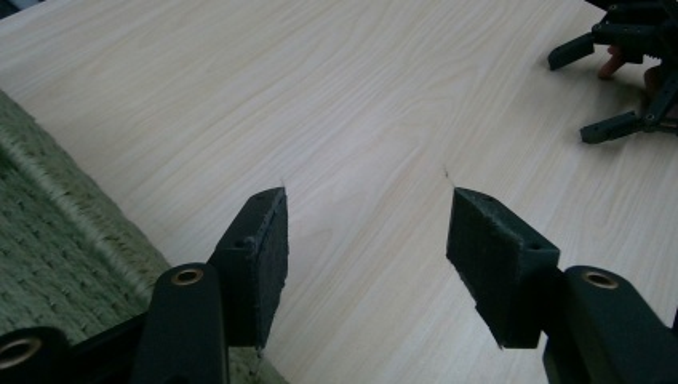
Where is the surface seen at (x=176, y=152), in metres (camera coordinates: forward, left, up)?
(0.274, 0.129, 0.031)

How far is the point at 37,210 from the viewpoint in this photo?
236 millimetres

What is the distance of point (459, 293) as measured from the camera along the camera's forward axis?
24.6 centimetres

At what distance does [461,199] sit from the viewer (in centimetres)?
9.5

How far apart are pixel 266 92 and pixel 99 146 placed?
0.140 m

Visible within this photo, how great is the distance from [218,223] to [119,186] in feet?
0.265

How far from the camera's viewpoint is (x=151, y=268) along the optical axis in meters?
0.122

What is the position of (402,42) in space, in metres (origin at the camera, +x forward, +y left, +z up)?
(0.364, -0.066, 0.158)

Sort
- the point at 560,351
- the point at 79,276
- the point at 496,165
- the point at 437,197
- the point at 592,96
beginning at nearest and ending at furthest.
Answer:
the point at 560,351
the point at 79,276
the point at 437,197
the point at 496,165
the point at 592,96

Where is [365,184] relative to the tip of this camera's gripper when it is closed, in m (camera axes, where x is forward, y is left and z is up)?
(0.165, -0.011, 0.013)

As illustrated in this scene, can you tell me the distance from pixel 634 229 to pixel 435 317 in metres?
0.195

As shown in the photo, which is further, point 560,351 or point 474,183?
point 474,183

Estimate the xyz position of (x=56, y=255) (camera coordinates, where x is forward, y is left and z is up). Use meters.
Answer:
(0.224, 0.184, -0.041)

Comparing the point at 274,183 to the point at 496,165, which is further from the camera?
the point at 496,165

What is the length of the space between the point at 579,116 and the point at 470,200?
0.334 meters

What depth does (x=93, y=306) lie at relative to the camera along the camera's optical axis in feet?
0.697

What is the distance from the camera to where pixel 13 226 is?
0.229m

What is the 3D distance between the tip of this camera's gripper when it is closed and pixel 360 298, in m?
0.140

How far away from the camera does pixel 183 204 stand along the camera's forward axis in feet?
0.836

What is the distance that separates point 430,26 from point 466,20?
0.047 meters

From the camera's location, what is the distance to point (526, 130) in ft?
1.068

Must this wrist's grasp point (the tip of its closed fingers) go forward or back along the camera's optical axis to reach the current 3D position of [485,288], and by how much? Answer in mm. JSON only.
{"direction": "back", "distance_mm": 32}

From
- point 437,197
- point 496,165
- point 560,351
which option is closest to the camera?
point 560,351

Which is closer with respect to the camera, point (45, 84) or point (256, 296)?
point (256, 296)

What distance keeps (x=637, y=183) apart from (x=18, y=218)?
0.492 m

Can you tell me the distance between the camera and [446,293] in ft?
0.803

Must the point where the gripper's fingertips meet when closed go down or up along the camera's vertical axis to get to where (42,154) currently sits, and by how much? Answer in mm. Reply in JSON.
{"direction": "up", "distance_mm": 22}
